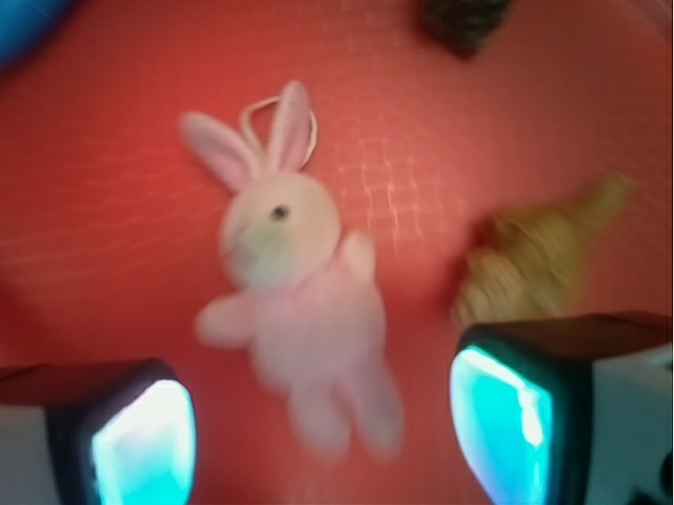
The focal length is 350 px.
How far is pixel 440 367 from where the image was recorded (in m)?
0.121

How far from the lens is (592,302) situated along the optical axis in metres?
0.118

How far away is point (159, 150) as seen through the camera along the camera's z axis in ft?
0.400

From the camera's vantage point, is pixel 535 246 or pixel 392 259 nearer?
pixel 535 246

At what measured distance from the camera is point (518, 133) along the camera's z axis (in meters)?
0.116

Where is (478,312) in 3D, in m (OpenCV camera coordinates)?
(0.045, 0.016, 0.099)

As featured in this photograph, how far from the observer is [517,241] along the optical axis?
9.7 cm

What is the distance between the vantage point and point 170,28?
11.9 cm

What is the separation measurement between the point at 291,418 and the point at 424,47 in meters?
0.139

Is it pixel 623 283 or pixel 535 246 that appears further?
pixel 623 283

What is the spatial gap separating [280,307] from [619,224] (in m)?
0.123

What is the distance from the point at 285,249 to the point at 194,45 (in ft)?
0.287

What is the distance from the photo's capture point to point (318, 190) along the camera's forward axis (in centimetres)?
9.7

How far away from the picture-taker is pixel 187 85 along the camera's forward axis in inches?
4.73

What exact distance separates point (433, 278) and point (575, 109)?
3.09 inches

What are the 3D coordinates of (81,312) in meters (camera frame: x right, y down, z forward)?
(-0.090, 0.021, 0.126)

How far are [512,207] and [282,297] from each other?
85 mm

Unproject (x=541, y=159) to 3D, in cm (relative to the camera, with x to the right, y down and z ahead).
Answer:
(7.7, -3.4, 11.6)

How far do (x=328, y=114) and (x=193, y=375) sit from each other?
0.344 ft

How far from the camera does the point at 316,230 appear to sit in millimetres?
92
